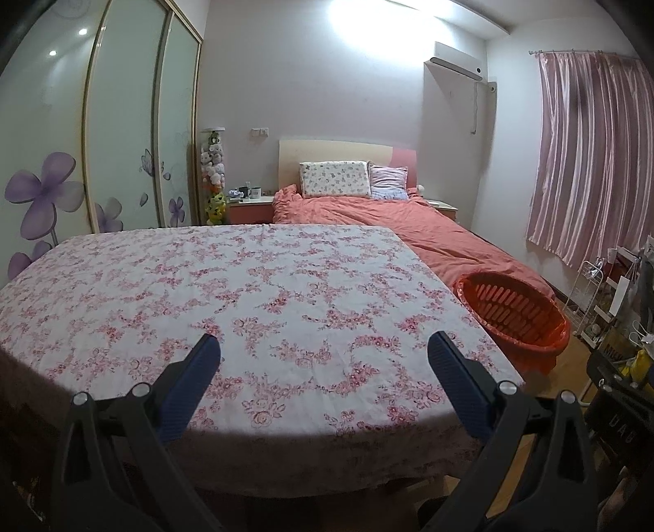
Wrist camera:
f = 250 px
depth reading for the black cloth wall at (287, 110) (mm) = not found
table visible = yes
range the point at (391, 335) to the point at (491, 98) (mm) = 3676
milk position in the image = not in frame
